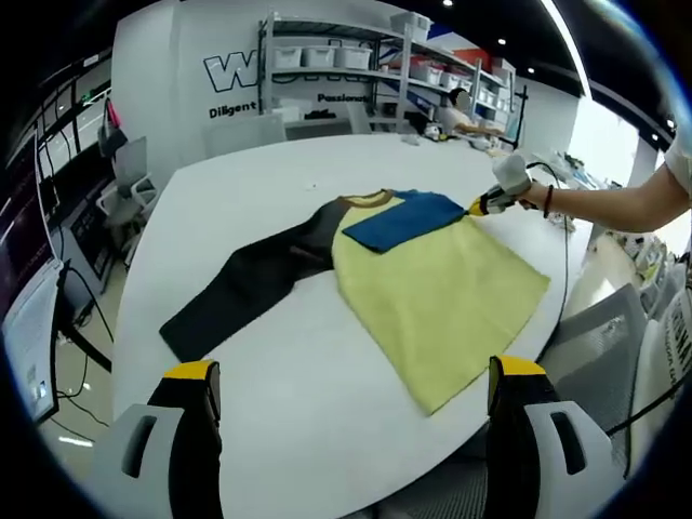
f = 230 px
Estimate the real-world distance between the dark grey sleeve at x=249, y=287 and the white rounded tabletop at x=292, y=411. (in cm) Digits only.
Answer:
18
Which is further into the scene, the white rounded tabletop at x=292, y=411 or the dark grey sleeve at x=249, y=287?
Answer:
dark grey sleeve
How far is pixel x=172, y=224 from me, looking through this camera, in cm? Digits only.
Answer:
43
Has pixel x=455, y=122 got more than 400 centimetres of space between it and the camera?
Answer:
no
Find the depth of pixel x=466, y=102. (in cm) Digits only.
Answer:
198
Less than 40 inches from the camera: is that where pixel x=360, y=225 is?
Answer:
yes
